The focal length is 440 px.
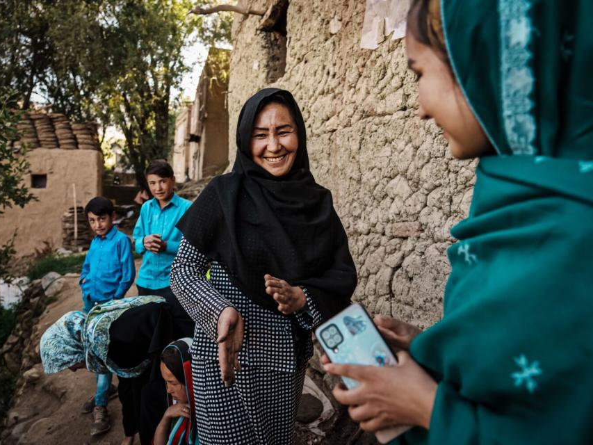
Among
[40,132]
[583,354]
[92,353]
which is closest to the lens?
[583,354]

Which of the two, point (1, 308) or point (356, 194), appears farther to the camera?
point (1, 308)

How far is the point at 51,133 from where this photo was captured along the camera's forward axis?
1050 centimetres

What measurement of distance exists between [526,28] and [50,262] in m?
9.65

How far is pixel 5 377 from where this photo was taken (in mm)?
5269

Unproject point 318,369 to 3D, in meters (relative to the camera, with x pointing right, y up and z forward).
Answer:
(0.17, -1.16, 3.47)

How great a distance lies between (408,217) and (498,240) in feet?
6.46

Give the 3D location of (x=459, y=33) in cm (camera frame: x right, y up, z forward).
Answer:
(26, 30, 70)

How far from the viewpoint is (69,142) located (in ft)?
34.7

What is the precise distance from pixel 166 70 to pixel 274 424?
484 inches

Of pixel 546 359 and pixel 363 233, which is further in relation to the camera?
pixel 363 233

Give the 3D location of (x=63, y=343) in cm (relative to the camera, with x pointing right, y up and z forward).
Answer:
(-128, -67, 238)

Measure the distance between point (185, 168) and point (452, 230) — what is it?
24613 millimetres

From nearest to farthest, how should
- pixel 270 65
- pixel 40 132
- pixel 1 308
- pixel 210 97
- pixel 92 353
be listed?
1. pixel 92 353
2. pixel 270 65
3. pixel 1 308
4. pixel 40 132
5. pixel 210 97

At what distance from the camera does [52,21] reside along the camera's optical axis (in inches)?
459

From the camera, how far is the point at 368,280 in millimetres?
2972

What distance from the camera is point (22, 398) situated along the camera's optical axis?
405cm

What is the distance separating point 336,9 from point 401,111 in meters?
1.25

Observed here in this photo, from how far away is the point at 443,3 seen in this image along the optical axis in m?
0.73

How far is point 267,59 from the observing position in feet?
16.0

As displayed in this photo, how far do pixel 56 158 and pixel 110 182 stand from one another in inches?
375

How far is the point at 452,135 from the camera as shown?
2.54 feet

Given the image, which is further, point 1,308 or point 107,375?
point 1,308
